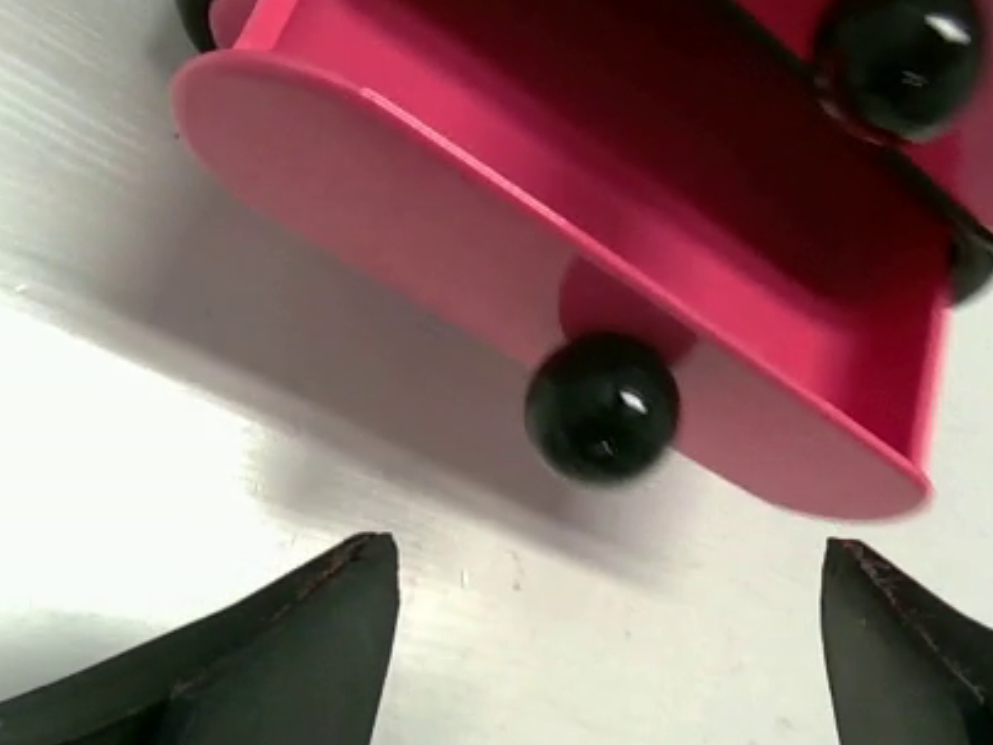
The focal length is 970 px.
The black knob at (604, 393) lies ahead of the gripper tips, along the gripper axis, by 4.0 centimetres.
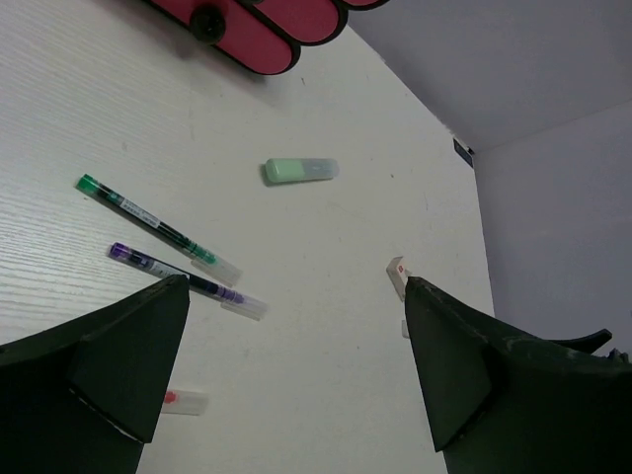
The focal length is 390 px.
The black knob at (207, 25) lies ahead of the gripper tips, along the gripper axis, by 26.3 centimetres.
